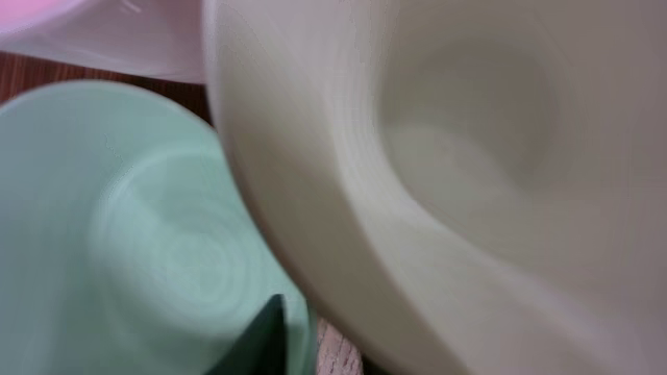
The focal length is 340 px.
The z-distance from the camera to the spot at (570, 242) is 10.3cm.
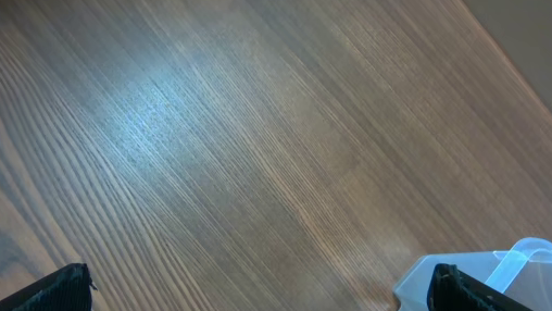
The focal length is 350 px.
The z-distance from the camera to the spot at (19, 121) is 33.4cm.
